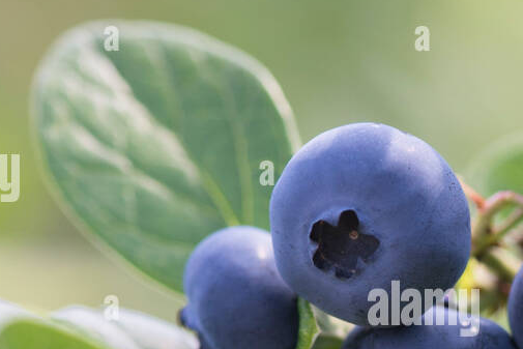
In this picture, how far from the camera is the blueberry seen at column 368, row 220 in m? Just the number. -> 0.139
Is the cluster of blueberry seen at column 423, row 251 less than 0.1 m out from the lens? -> nope
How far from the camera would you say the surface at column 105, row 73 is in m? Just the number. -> 0.177
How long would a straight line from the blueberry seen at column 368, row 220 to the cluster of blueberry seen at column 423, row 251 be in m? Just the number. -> 0.004
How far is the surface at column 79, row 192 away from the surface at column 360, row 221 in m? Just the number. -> 0.044
